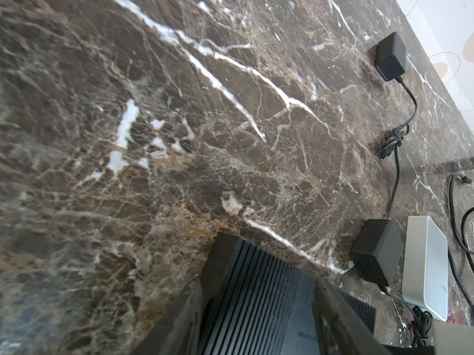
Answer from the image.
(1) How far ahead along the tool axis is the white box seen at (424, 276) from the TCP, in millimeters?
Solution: Approximately 92 mm.
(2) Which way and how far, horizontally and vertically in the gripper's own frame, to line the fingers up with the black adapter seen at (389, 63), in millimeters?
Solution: It's 187 mm to the right and 97 mm up in the gripper's frame.
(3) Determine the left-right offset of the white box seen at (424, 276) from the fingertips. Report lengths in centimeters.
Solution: Probably 19.4 cm to the right.
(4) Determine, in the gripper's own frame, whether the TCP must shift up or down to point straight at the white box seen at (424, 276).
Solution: To aim directly at the white box seen at (424, 276), the end effector must shift, in its own frame, down.
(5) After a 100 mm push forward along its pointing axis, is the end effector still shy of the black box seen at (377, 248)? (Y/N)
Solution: N
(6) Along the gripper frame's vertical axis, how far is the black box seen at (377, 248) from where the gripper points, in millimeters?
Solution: The up/down move of the end effector in its own frame that lines it up with the black box seen at (377, 248) is 46 mm down.
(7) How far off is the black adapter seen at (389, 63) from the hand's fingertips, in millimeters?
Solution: It's 326 mm.
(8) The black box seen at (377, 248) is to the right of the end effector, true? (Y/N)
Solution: Y
